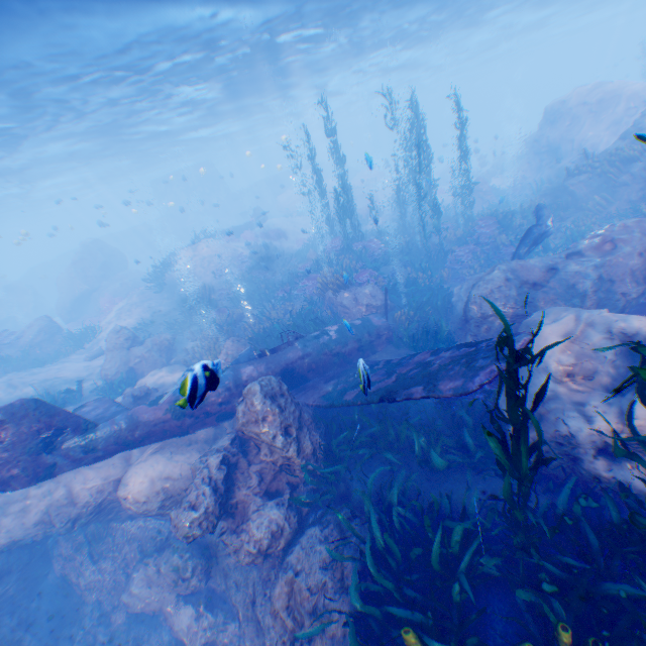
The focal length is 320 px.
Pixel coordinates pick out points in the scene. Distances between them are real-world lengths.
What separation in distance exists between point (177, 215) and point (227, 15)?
35008mm

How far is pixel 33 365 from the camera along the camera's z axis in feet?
58.5

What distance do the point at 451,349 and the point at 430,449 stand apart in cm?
209

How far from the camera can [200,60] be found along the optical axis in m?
17.3

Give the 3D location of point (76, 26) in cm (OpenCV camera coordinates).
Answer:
(-877, -1053, 1148)

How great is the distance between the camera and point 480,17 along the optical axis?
26.4 metres

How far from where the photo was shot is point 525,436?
11.4 feet

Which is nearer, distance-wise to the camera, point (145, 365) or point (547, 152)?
point (145, 365)

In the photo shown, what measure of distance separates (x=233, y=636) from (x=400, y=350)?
9119 mm

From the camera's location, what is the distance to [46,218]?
68188 millimetres

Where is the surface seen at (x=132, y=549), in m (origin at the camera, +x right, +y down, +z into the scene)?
(-5.68, 6.77, 9.65)

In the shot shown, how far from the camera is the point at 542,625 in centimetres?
396

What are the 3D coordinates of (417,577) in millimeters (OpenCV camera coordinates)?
(1421, 3837, 4863)

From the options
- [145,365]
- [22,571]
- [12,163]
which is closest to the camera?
[22,571]

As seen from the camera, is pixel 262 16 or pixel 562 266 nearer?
pixel 562 266

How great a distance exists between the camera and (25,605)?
365 inches

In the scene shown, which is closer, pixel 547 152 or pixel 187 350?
pixel 187 350

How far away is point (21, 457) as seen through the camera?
268 inches

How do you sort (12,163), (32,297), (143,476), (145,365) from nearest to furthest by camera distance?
(143,476) < (145,365) < (12,163) < (32,297)

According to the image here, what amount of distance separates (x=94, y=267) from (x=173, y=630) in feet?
96.6

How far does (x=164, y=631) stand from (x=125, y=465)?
5.10 metres

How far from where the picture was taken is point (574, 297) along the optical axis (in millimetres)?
8484

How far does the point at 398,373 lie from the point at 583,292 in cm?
560
